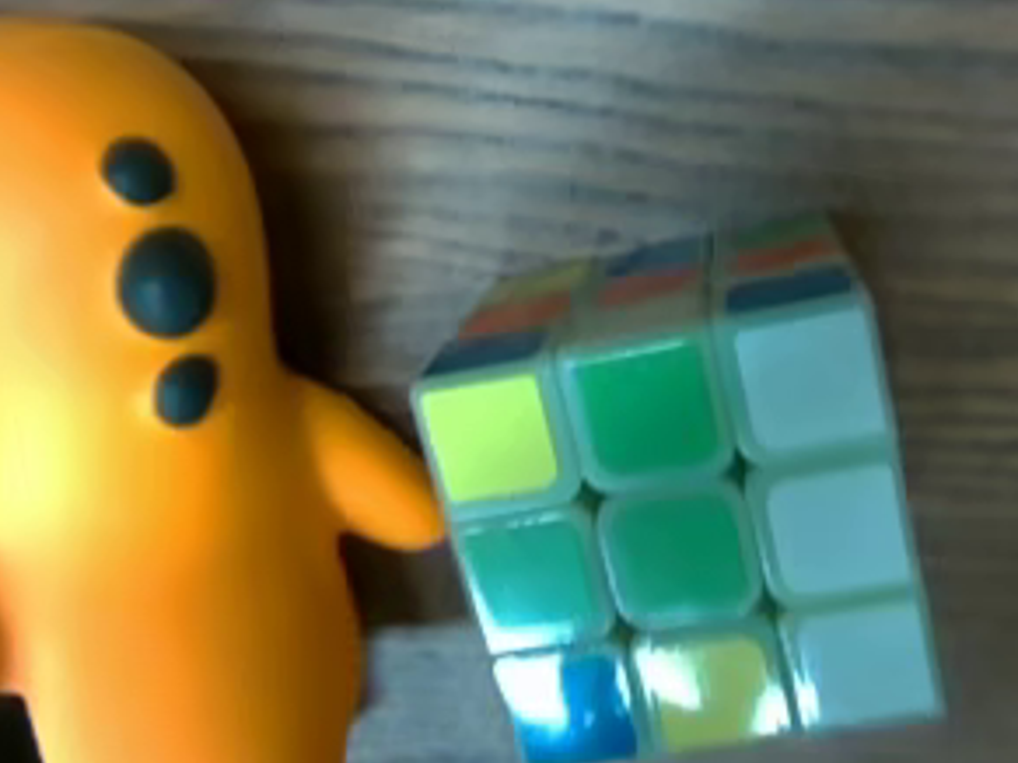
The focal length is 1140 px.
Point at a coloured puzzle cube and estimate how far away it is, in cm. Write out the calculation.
Position in the image: (652, 393)
Endpoints: (456, 541), (897, 461)
Apparent size = sqrt((897 - 456)^2 + (541 - 461)^2) = 448 px
Real size ≈ 5.4 cm
Distance = focal length * real size / apparent size = 1140 * 5.4 / 448 = 13.7 cm
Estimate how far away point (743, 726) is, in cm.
14.3
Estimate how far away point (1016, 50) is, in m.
0.17
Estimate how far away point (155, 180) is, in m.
0.14
